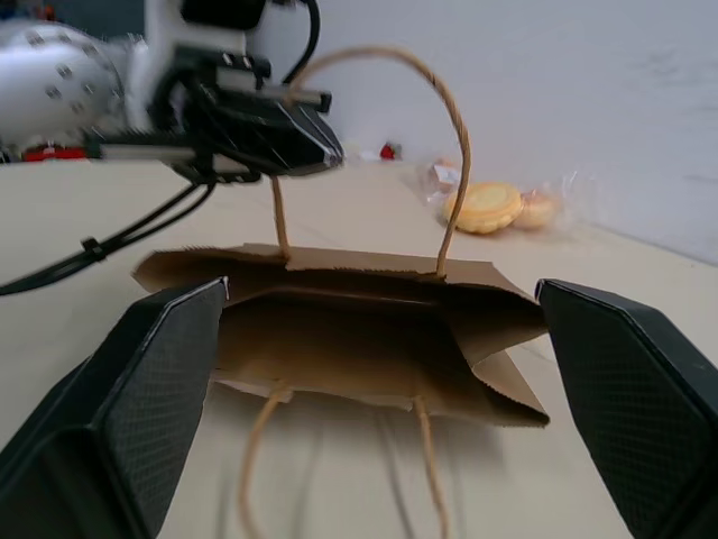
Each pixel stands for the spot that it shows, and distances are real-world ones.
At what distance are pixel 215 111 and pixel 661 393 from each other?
189 millimetres

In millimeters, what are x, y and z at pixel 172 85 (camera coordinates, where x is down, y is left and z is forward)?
(-84, 84, 204)

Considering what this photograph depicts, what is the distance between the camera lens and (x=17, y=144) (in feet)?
0.724

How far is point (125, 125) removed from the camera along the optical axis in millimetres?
235

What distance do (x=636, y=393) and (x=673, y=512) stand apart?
16 mm

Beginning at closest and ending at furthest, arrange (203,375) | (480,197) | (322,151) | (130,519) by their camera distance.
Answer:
(130,519), (203,375), (322,151), (480,197)

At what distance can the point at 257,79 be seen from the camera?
8.17 inches

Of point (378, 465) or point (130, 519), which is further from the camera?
point (378, 465)

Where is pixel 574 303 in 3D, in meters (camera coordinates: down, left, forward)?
(0.007, -0.043, 0.086)

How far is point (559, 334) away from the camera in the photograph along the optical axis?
93 mm

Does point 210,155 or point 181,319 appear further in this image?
point 210,155

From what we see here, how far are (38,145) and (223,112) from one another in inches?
4.51

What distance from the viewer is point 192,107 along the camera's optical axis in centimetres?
19.7

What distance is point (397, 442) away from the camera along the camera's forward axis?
23.7 centimetres

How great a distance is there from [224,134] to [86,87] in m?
0.090

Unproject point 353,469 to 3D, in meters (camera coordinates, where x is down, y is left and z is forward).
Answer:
(0.102, 0.000, 0.224)

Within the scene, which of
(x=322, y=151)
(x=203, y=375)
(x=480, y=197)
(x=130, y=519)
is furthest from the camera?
(x=480, y=197)

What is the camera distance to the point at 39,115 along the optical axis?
0.216 meters

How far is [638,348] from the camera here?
67 millimetres

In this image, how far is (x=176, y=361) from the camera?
0.073 meters

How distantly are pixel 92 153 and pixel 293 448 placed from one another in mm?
168

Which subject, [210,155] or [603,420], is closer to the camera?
[603,420]

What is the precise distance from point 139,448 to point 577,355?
0.254 ft
